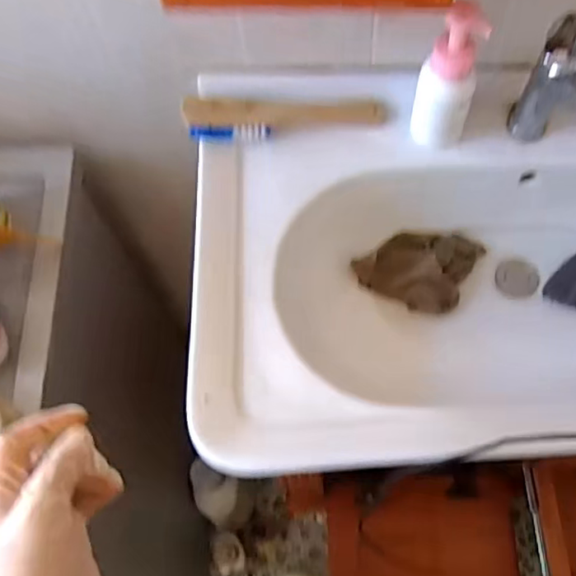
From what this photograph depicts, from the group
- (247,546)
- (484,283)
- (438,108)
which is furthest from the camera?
(247,546)

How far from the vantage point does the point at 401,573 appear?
3.013 ft

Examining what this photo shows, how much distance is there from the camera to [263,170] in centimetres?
72.1

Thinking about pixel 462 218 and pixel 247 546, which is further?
pixel 247 546

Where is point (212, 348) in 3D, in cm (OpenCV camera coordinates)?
(-7.3, 6.4, 58.9)

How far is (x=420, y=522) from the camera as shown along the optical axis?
940 millimetres

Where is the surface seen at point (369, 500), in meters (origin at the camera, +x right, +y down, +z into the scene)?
(0.145, 0.375, 0.943)

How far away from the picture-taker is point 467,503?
36.73 inches

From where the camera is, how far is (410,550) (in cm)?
93.2

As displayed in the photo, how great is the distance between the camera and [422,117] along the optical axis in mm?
680

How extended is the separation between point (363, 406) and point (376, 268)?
20.6 cm

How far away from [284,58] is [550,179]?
14.14 inches

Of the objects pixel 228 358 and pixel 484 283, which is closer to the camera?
pixel 228 358

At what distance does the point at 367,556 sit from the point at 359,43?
786 mm

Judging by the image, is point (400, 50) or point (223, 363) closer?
point (223, 363)

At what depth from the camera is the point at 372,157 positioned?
28.61 inches

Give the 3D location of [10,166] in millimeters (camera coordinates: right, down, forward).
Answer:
(-348, -146, 823)

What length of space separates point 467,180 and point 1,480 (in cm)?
61.4

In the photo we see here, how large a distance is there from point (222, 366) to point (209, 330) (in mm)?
41

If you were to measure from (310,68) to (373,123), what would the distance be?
10.0 centimetres

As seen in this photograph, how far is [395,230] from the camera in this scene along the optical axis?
2.486 ft

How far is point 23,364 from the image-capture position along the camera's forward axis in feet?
2.118

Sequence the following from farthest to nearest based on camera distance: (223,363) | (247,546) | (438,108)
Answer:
(247,546)
(438,108)
(223,363)
